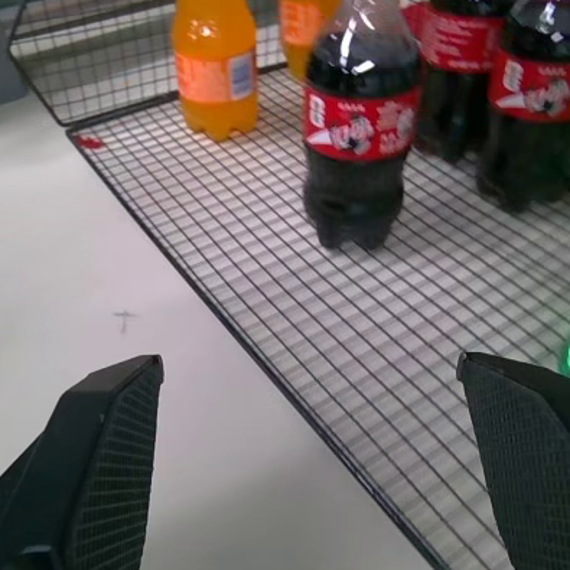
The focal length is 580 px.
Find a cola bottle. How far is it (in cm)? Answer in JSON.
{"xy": [364, 61], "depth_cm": 27.2}
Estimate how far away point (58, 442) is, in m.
0.070
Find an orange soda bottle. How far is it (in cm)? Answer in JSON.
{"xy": [214, 22], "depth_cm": 38.7}
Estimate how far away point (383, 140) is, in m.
0.296
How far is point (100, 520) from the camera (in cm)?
6.8
